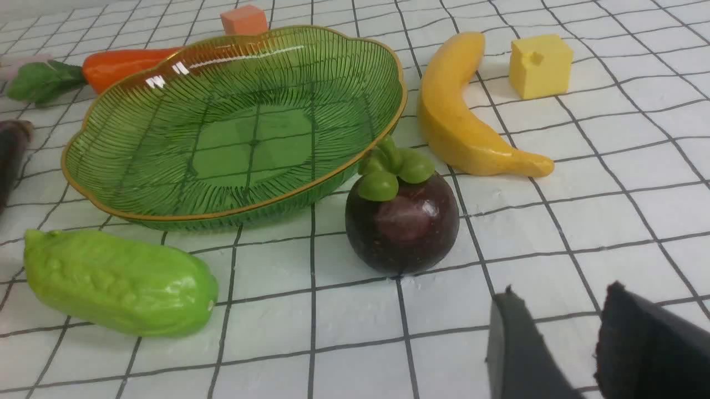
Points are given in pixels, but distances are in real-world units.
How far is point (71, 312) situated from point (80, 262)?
1.14 inches

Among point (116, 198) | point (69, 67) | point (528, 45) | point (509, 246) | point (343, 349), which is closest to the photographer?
point (343, 349)

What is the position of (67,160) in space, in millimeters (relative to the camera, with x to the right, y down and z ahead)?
(-206, -33, 349)

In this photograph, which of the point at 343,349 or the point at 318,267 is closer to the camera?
the point at 343,349

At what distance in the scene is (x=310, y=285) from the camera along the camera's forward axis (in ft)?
0.94

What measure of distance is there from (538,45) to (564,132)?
76 mm

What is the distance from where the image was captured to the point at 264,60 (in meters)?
0.46

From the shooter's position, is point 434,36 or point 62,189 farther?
point 434,36

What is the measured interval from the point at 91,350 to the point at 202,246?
0.273ft

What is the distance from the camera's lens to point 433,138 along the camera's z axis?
13.73 inches

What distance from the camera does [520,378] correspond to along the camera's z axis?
0.270ft

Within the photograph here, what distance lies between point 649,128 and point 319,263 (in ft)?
0.80

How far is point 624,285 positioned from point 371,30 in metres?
0.37

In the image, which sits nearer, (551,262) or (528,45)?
(551,262)

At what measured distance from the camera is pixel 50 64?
1.524ft

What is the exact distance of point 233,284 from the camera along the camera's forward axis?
294 mm

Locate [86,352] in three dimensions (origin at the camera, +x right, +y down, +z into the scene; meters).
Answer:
(-0.151, 0.078, 0.273)

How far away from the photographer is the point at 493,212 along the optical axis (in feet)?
1.01

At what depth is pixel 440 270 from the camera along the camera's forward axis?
0.921ft

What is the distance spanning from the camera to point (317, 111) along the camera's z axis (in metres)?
0.42

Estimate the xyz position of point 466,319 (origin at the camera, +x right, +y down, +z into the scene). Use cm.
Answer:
(5.1, 5.6, 25.5)

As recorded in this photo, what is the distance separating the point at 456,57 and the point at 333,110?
4.24 inches

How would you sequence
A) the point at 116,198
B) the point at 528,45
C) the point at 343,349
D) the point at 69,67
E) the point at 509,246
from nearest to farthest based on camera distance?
the point at 343,349
the point at 509,246
the point at 116,198
the point at 528,45
the point at 69,67
